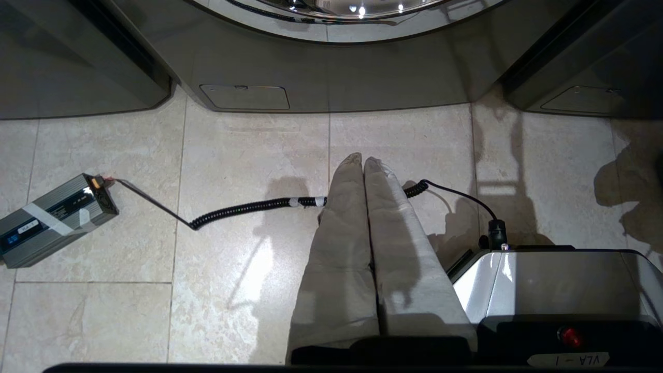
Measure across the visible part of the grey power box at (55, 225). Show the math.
Real size ≈ 10.9 cm
Endpoints: (39, 197), (66, 244)
Size in pixels = √((66 - 39)² + (244 - 197)²) = 54 px
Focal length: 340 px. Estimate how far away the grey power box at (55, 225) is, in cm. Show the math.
Distance from the camera = focal length · real size / size in pixels = 340 · 10.9 / 54 = 68.6 cm
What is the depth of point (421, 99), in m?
0.735
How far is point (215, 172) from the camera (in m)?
0.759
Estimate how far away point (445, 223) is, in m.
0.748
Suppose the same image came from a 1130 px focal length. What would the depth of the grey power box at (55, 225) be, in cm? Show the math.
Distance from the camera = focal length · real size / size in pixels = 1130 · 10.9 / 54 = 228.1 cm
